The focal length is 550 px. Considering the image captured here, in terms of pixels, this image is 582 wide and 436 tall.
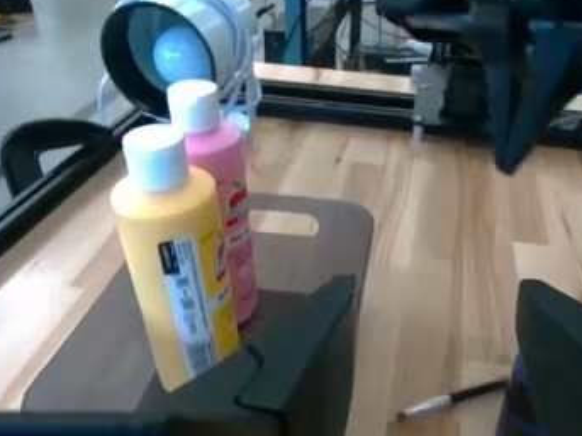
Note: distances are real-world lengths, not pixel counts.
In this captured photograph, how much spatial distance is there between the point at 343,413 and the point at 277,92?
66.5 cm

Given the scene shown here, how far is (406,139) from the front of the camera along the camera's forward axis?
63.6 centimetres

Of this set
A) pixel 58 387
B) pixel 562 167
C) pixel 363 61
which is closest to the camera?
pixel 58 387

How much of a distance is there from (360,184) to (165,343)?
0.296 meters

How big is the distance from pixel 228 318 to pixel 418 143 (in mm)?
385

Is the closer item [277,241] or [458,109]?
[277,241]

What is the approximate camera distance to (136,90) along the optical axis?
57.0cm

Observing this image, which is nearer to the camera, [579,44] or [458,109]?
[579,44]

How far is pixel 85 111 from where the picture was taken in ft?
9.439

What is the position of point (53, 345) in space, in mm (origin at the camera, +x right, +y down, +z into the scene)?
(-156, 85, 400)

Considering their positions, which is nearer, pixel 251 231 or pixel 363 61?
pixel 251 231

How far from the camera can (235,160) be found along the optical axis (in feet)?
1.104

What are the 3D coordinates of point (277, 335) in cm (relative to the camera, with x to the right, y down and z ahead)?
(-0.2, 1.7, 8.0)

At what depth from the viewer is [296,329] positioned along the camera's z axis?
0.081 m

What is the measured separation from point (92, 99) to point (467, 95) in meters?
2.698

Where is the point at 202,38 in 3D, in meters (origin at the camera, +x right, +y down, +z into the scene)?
(-0.077, -0.161, 0.513)

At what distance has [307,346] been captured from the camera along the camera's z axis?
0.246 feet

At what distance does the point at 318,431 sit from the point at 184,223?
8.36 inches

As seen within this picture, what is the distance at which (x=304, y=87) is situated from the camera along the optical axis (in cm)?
73.1

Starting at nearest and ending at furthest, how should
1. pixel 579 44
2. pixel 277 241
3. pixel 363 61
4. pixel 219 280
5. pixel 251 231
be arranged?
pixel 579 44 → pixel 219 280 → pixel 251 231 → pixel 277 241 → pixel 363 61

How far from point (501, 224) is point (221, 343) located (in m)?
0.290

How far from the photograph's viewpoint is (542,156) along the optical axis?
595mm

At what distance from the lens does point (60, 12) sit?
14.036 feet
